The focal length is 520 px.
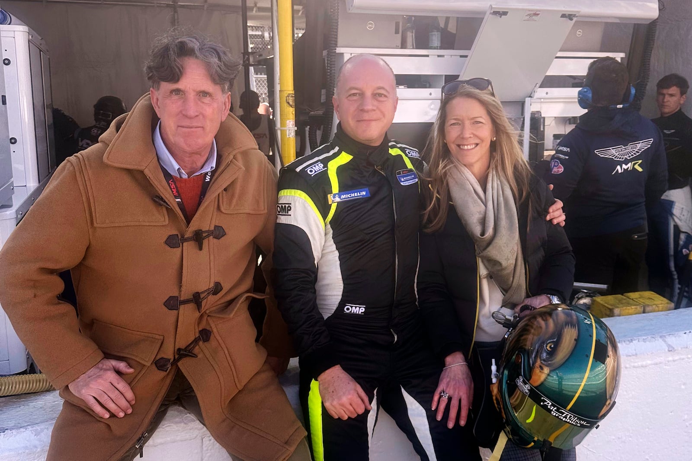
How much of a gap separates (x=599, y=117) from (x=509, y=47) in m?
0.85

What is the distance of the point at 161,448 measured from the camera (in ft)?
6.21

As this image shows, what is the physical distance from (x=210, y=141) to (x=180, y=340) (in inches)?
27.8

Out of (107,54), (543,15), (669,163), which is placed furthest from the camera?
(107,54)

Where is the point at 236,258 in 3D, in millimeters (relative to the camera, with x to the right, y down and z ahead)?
(-406, 105, 1918)

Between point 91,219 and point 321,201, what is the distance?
31.5 inches

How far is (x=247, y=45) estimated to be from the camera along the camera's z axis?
5.24m

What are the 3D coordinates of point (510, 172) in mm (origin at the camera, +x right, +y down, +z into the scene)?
(715, -252, 2244)

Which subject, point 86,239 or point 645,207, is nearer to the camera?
point 86,239

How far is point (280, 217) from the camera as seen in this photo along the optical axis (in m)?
1.97

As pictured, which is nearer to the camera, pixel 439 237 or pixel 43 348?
pixel 43 348

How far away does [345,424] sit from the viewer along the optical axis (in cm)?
191

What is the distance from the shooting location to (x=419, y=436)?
2002mm

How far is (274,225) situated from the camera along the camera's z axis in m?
2.06

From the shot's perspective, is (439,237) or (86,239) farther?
(439,237)

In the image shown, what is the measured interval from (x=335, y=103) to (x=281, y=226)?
64 centimetres

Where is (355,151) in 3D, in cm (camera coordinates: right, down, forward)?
(4, -32, 209)

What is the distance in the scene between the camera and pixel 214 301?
1.85 m

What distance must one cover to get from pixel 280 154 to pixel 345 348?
1798mm

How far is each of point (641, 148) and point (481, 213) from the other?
73.0 inches

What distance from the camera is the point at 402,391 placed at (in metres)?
2.06

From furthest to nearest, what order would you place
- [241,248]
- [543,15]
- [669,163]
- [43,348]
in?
[669,163] → [543,15] → [241,248] → [43,348]

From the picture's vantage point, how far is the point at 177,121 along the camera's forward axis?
5.80 feet
